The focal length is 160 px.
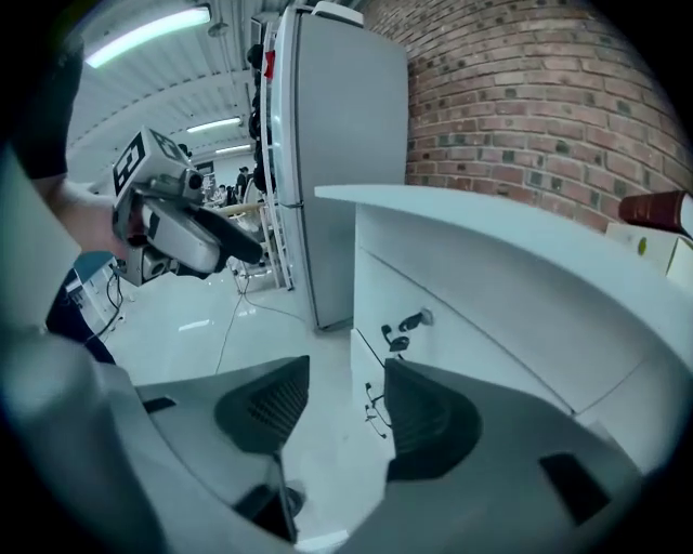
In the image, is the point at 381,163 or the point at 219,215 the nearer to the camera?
the point at 219,215

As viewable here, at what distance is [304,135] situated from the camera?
443 millimetres

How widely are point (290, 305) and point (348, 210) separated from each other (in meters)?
0.799

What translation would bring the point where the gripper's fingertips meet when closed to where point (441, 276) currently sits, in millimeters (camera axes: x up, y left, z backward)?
(55, -89, -28)

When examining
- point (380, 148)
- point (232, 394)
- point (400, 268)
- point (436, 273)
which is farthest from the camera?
point (380, 148)

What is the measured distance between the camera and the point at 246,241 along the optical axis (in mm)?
163

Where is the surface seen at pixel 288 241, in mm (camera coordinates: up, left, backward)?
(182, 298, -769)

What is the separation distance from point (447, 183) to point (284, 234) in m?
0.857

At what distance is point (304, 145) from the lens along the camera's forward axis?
461 mm

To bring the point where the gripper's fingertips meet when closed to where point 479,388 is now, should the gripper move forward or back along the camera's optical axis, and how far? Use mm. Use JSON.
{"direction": "back", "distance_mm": 61}

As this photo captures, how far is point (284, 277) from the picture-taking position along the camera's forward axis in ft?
4.125

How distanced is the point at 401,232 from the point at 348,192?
0.071m

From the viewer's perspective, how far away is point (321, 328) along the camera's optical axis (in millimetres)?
920

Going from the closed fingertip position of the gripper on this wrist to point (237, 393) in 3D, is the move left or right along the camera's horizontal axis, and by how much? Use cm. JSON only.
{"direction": "left", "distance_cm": 3.5}

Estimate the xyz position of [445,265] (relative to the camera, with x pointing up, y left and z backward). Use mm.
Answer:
(11, -83, -128)

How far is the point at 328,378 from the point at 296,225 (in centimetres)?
69.1

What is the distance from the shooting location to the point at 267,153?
2.556 feet

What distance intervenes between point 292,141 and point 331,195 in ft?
1.585

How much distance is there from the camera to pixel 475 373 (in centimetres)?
11.1

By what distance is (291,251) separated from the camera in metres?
0.729

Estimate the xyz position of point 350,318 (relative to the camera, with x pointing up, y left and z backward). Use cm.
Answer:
(-24.9, -0.8, -99.5)

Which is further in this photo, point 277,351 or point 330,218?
point 277,351

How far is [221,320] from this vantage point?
98.2 centimetres

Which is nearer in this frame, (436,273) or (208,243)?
(208,243)

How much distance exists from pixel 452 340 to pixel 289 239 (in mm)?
719

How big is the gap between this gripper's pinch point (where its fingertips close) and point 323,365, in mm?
765

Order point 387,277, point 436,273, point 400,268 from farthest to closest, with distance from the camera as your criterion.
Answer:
point 387,277 → point 400,268 → point 436,273
